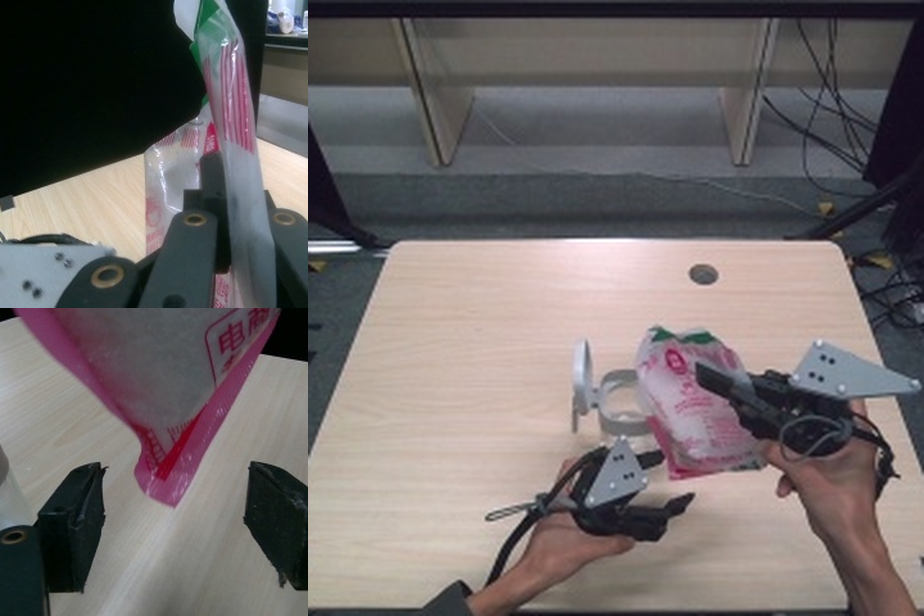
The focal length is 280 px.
Q1. Which sits further from the lens, the point at 253,51 or the point at 295,133?
A) the point at 253,51 B) the point at 295,133
A1. B

Q2. Measure the straight-line distance from the point at 295,133 to the point at 282,64.
A) 103.6 cm B) 62.0 cm C) 173.1 cm D) 37.1 cm
A2. B

Q3. From where this photo was taken, how far away is the point at 282,64?
A) 176.7 cm B) 81.0 cm C) 54.8 cm D) 119.6 cm
A3. A

Q4. Compute the depth of the point at 102,19 in camera coordinates.
A) 292.4 cm B) 149.0 cm C) 574.1 cm D) 75.9 cm
A4. D

Q5. For my depth test, please say which of the point at 185,225 and the point at 111,23 is the farther object.
A) the point at 185,225 B) the point at 111,23
A5. B

Q6. Guess how far the point at 62,223 is from the lens.
A) 100.6 cm B) 216.2 cm C) 46.8 cm
A6. C

Q7. Checking: how far is the point at 111,23 from the point at 62,223?
A) 82.4 cm B) 55.4 cm
A7. B

